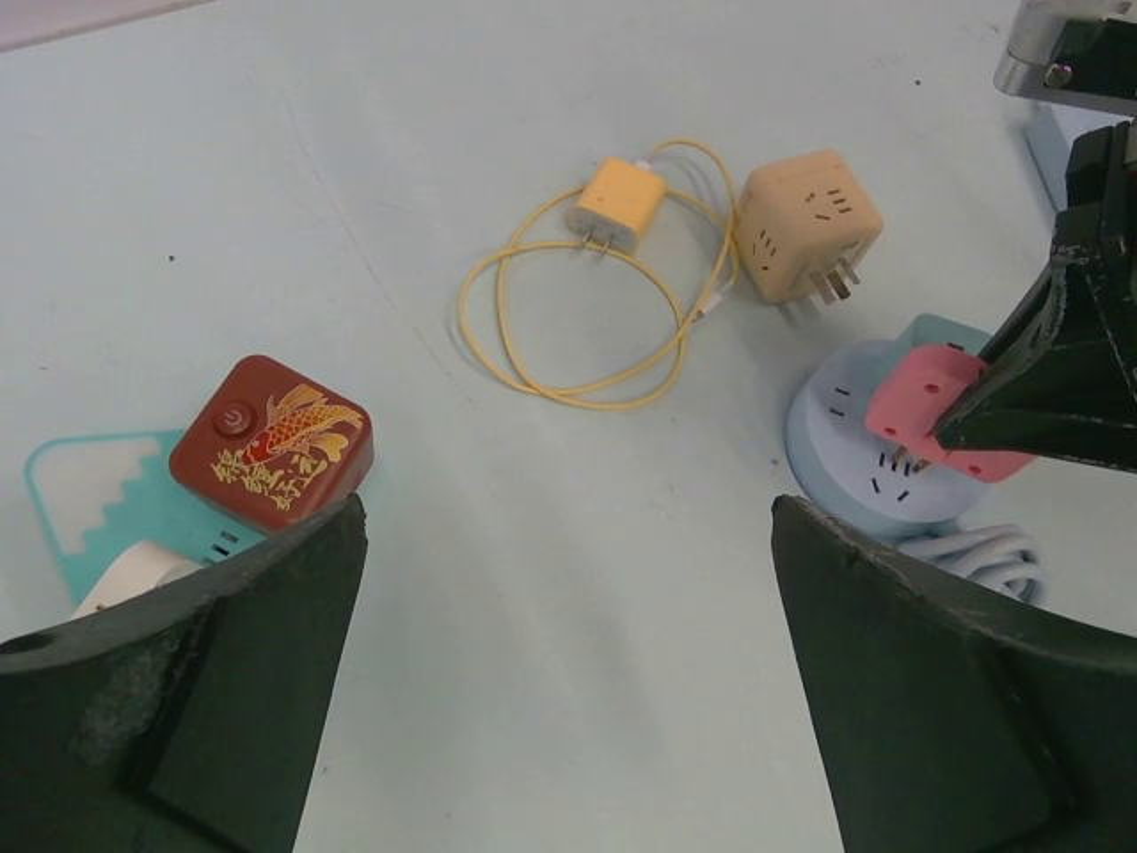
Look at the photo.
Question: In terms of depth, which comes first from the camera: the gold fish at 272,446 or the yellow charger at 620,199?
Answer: the gold fish

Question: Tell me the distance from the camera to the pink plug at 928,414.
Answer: 29.1 cm

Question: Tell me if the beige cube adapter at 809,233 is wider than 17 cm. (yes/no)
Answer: no

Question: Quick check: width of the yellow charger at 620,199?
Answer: 4.3 cm

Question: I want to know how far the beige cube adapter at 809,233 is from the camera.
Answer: 35.4 cm

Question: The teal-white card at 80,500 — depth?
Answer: 33.0 cm

